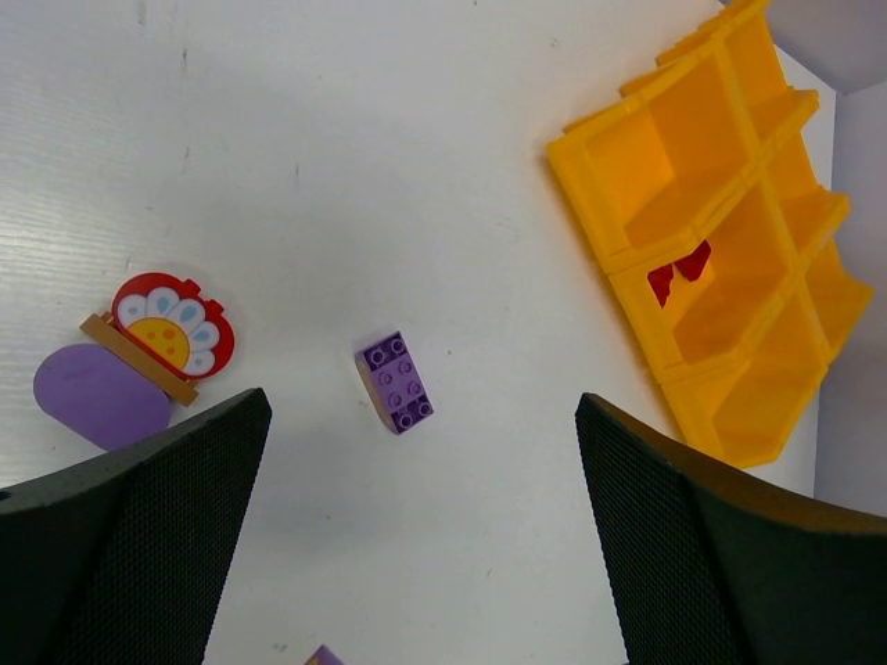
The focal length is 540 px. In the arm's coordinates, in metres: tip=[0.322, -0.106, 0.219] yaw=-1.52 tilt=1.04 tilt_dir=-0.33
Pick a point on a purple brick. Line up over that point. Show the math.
Purple brick: at (398, 384)
Spot straight below the gripper: (245, 376)
Error right in the image ≈ 0.095 m
Error up in the image ≈ -0.005 m
Image right, in the arm's axes = (cos(yaw), sin(yaw)) = (cos(-1.52), sin(-1.52)) = (0.051, -0.999)
Image up, in the arm's axes = (-sin(yaw), cos(yaw)) = (0.999, 0.051)
Move = error right · image right + error up · image up = 0.095 · (0.051, -0.999) + (-0.005) · (0.999, 0.051) = (0.000, -0.095) m
Goal = tip + move = (0.322, -0.106) + (0.000, -0.095) = (0.322, -0.201) m
Distance to move = √(0.000² + (-0.095)²) = 0.095 m
Lined up before the move (within 0.02 m)? 0.095 ≥ 0.02, so no
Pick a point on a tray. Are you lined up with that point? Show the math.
Tray: at (582, 194)
Spot straight below the gripper: (245, 376)
Error right in the image ≈ 0.246 m
Error up in the image ≈ 0.146 m
Image right, in the arm's axes = (cos(yaw), sin(yaw)) = (cos(-1.52), sin(-1.52)) = (0.051, -0.999)
Image up, in the arm's axes = (-sin(yaw), cos(yaw)) = (0.999, 0.051)
Move = error right · image right + error up · image up = 0.246 · (0.051, -0.999) + 0.146 · (0.999, 0.051) = (0.158, -0.238) m
Goal = tip + move = (0.322, -0.106) + (0.158, -0.238) = (0.480, -0.344) m
Distance to move = √(0.158² + (-0.238)²) = 0.286 m
Lined up (within 0.02 m)? 0.286 ≥ 0.02, so no
